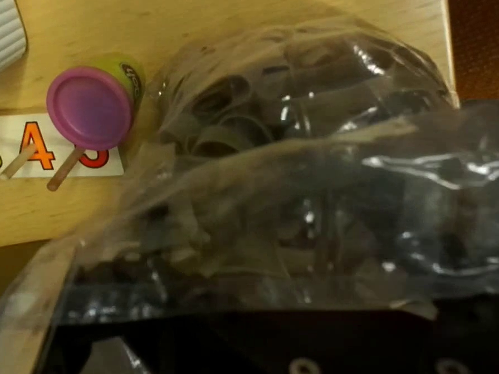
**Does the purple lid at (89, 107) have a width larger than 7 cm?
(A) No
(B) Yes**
(A) No

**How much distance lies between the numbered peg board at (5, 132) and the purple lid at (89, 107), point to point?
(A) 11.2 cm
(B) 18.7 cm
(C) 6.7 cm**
(A) 11.2 cm

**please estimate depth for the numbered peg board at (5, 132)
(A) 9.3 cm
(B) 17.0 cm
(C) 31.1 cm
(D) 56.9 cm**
(C) 31.1 cm

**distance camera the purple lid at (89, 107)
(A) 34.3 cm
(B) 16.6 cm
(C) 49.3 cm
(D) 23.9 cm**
(D) 23.9 cm

